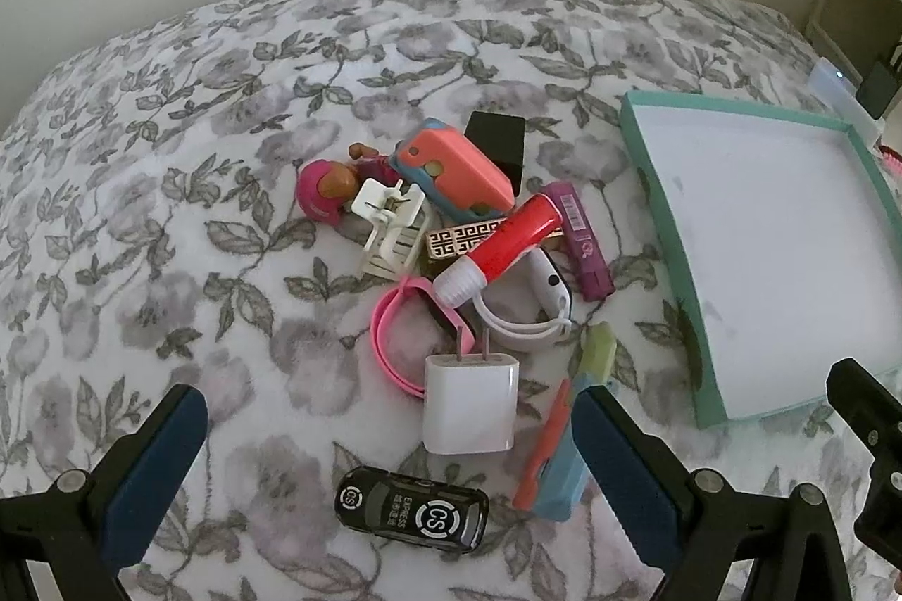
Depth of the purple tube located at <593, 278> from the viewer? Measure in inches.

8.8

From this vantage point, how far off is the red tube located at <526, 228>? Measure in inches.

8.2

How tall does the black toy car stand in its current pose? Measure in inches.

1.0

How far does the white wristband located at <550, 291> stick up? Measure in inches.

1.3

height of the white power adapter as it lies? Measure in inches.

1.6

